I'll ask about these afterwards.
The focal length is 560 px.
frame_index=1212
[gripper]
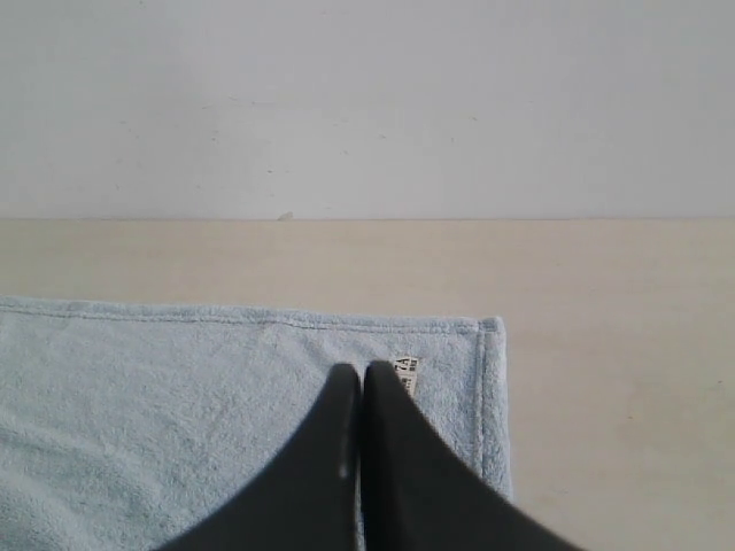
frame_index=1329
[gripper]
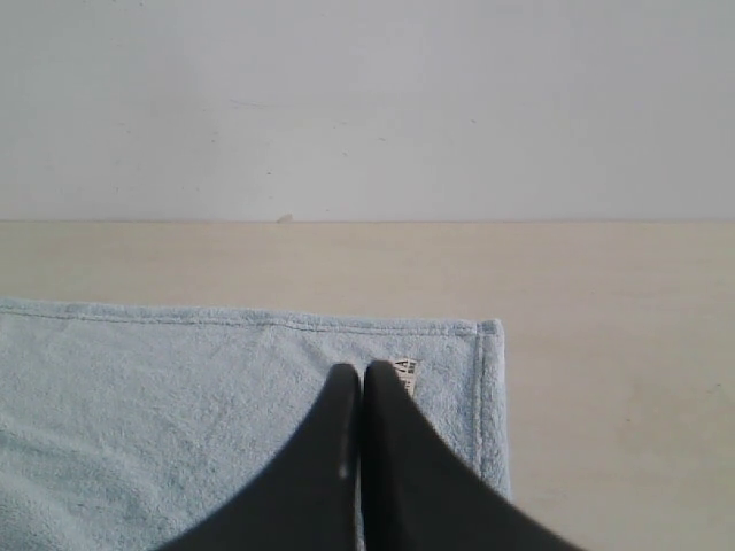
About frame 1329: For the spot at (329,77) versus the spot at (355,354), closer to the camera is the spot at (355,354).
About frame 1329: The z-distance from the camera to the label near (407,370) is 43.2 centimeters.
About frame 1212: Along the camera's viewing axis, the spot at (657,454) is 34.9 centimeters out.
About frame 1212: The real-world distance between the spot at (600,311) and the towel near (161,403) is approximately 36.1 centimeters.
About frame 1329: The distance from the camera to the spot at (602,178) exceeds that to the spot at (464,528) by 55.4 centimeters.
